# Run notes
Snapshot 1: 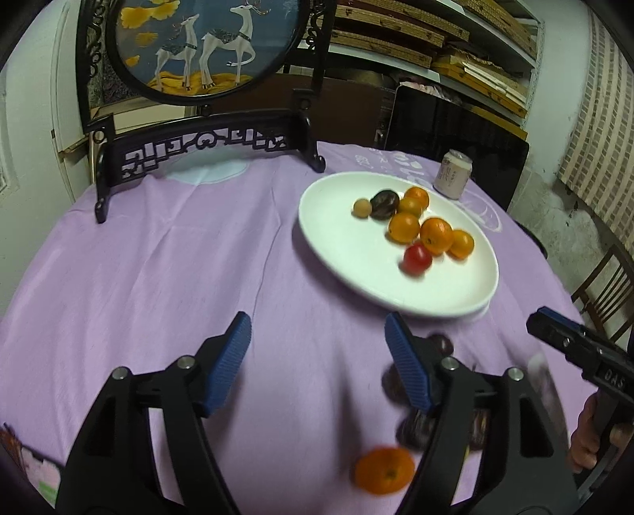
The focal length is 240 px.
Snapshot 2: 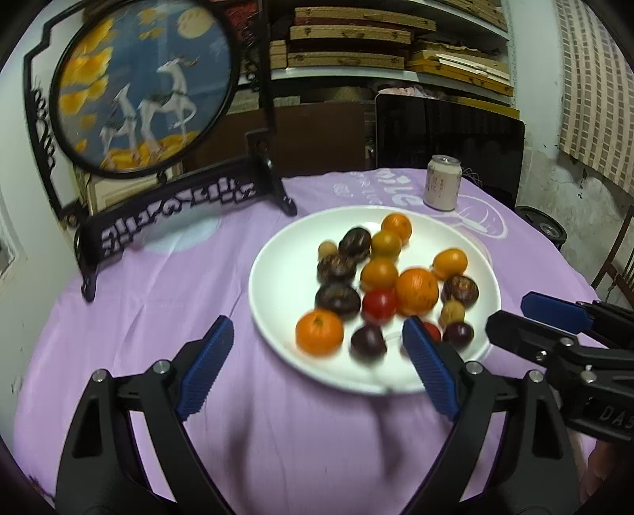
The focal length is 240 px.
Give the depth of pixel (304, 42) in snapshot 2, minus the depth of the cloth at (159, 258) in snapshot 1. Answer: 0.552 m.
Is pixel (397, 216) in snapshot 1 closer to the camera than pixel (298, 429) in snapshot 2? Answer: Nope.
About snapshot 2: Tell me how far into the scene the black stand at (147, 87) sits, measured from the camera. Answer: 0.220 m.
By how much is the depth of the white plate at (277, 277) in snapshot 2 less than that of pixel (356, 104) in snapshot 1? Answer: 0.688 m.
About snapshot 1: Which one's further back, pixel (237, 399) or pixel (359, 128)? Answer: Pixel (359, 128).
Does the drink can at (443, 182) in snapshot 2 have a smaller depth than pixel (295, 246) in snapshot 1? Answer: Nope.
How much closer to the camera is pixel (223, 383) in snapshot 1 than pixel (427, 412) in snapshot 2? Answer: 0.068 m.
